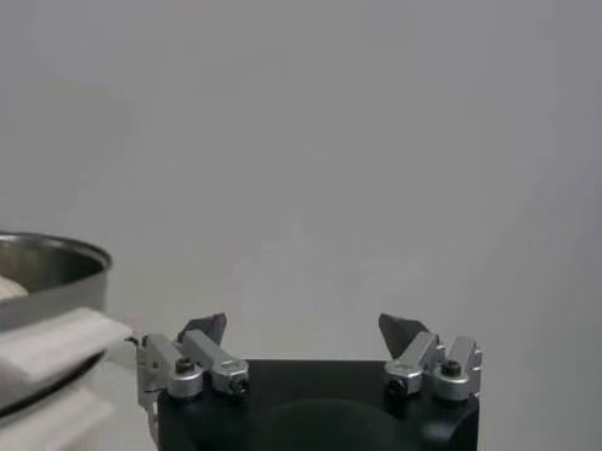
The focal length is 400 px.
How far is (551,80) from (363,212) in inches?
9.74

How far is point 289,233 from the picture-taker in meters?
0.53

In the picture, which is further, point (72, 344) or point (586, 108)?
point (586, 108)

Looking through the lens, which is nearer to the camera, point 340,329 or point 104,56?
point 340,329

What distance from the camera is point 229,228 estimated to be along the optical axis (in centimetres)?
55.7

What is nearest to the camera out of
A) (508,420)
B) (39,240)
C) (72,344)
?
(72,344)

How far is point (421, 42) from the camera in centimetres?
47.7

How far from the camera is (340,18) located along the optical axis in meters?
0.50

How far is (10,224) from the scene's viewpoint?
0.67 m

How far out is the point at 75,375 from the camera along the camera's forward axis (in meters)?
0.29

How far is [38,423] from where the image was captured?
247 millimetres

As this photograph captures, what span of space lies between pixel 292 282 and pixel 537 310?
291mm

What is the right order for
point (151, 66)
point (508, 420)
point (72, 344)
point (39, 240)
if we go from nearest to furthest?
point (72, 344), point (39, 240), point (508, 420), point (151, 66)

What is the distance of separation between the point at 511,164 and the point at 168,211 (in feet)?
1.48

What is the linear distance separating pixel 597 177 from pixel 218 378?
1.531 feet

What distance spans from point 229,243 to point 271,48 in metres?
0.27

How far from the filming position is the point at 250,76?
539 mm

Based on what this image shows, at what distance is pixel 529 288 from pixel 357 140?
26.2 cm

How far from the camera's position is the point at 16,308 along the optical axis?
0.23 metres

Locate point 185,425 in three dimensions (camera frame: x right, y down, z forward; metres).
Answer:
(-0.037, 0.064, 0.125)

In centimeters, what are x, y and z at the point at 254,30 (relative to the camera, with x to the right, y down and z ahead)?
(-6.3, -26.2, 53.4)

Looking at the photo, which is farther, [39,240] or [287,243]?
[287,243]

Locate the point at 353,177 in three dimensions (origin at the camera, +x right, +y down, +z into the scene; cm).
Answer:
(6.5, -6.1, 50.7)
